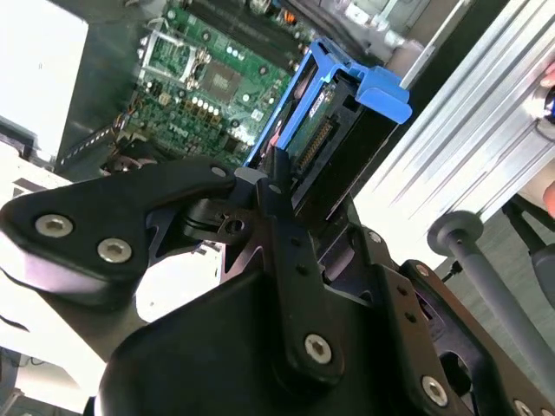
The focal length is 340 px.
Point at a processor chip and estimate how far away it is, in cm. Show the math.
Pixel: (220, 81)
Edge pixels: (204, 73), (237, 90)
Size in the image = sqrt((237 - 204)^2 + (90 - 73)^2) = 37 px
Actual size ≈ 4.3 cm
Depth = focal length * actual size / size in the image = 340 * 4.3 / 37 = 39.5 cm
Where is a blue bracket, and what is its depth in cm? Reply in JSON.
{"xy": [380, 94], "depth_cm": 11.8}
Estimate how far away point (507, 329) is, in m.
0.444
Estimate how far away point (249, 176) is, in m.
0.127
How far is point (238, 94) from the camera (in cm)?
42.3
